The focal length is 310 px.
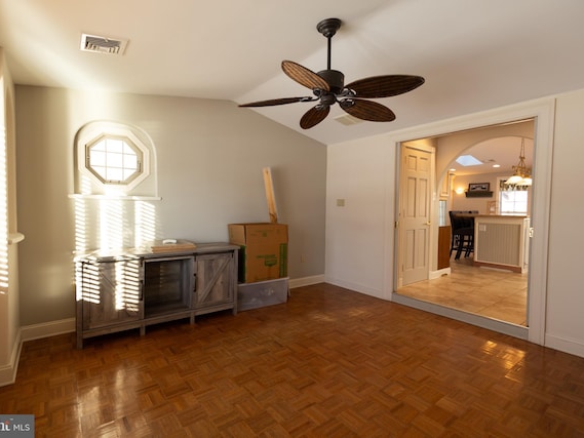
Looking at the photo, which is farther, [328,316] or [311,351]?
[328,316]

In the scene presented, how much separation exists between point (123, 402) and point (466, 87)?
12.7 ft

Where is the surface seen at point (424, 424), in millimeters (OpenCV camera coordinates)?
(798, 1239, 1843)

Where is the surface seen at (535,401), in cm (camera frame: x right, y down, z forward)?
(164, 123, 207)

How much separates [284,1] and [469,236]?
7311mm

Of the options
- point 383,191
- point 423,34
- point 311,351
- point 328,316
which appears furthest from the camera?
point 383,191

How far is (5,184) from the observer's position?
2246 mm

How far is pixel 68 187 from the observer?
3.16 metres

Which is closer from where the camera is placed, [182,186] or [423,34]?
[423,34]

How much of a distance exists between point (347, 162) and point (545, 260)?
2809mm

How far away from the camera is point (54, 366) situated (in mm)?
2482

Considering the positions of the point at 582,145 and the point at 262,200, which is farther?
the point at 262,200

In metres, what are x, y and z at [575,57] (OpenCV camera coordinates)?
(2.19, -1.25, 2.37)

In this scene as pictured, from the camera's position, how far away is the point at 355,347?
285 cm

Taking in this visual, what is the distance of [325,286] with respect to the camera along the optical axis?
497 centimetres

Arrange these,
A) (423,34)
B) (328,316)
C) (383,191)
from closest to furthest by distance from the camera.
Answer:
(423,34)
(328,316)
(383,191)

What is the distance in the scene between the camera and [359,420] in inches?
74.0

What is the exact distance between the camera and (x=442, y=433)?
1.77m

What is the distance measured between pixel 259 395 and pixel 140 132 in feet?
10.1

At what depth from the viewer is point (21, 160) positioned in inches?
116

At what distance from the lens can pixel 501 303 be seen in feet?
12.9

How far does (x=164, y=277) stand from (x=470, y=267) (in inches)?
235

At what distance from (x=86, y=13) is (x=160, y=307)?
8.97 feet
